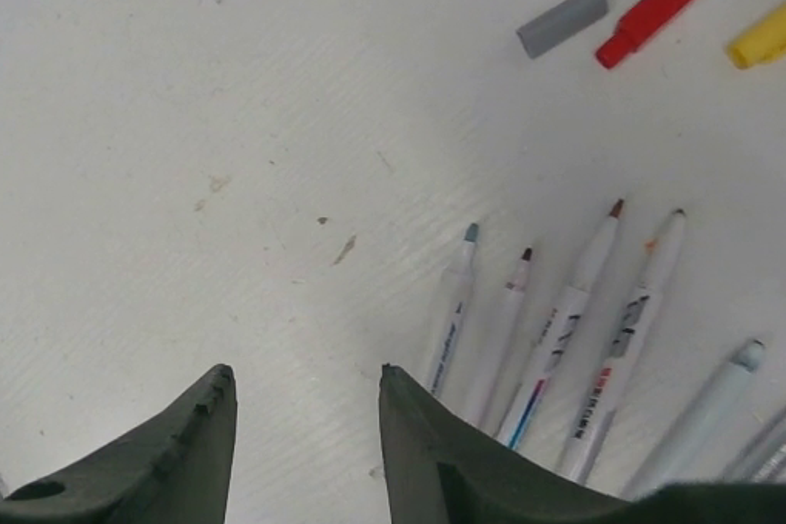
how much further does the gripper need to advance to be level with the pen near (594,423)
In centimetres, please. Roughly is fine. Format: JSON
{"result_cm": 3}
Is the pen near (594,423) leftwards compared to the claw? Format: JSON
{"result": false}
